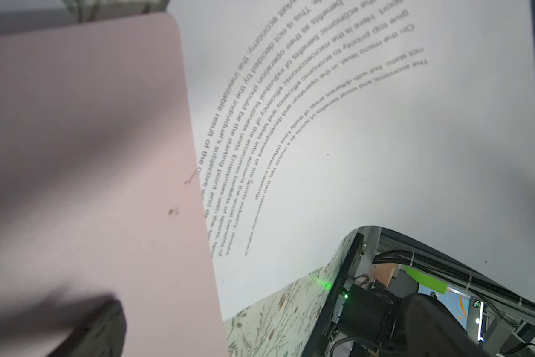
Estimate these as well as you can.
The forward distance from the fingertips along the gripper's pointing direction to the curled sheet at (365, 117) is 9.0 cm.
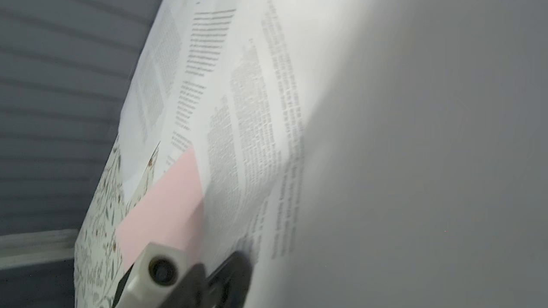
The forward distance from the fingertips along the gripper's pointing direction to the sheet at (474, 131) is 5.7 cm.
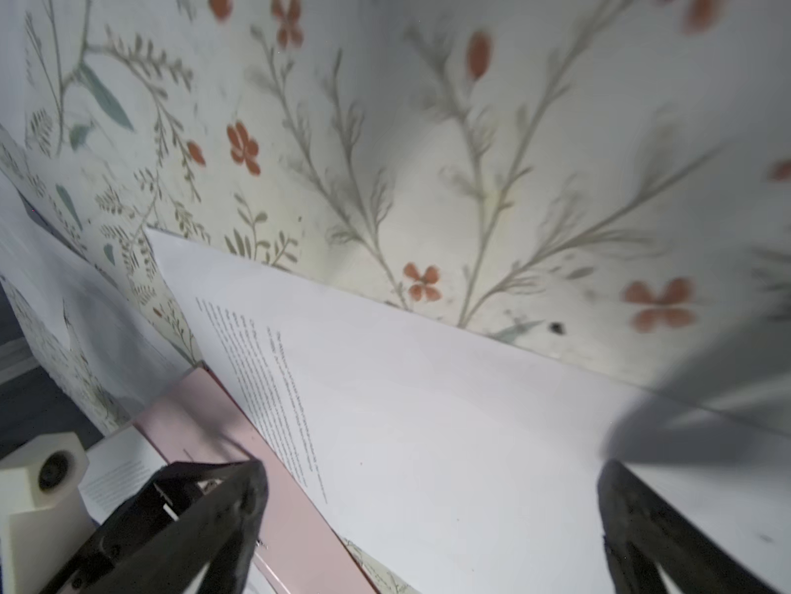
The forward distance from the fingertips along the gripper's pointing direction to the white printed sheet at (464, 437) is 2.9 cm.
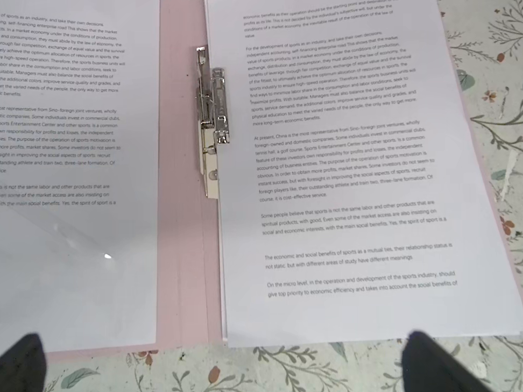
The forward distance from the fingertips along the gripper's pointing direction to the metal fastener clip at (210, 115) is 24.0 cm.
